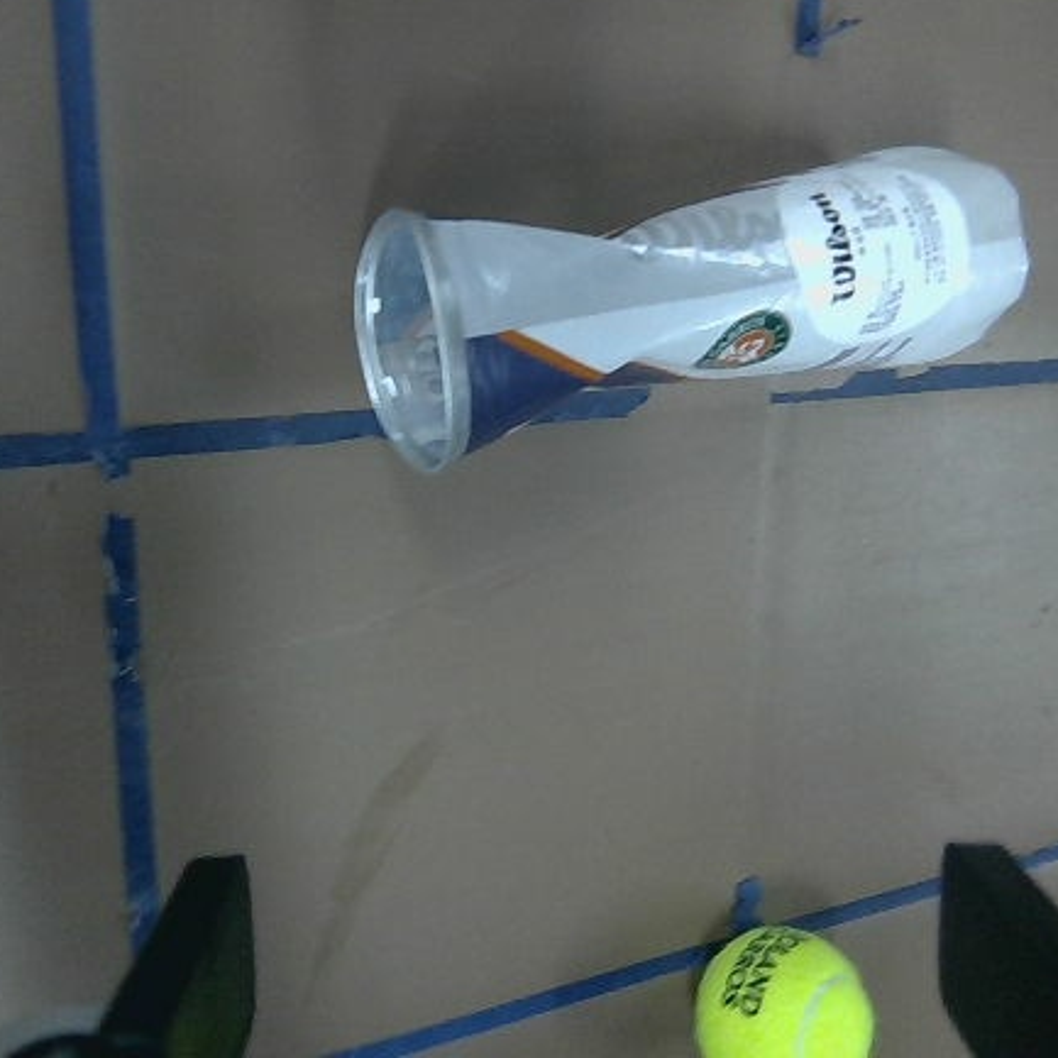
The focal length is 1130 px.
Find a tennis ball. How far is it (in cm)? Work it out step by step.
Location: (780, 995)
Endpoints: (700, 992), (863, 992)
Size in pixels = 863 - 700 = 163 px
Physical size ≈ 6.3 cm
Distance = focal length * physical size / size in pixels = 1130 * 6.3 / 163 = 43.7 cm
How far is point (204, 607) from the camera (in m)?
0.36
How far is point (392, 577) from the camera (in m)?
0.39
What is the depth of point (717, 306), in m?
0.31
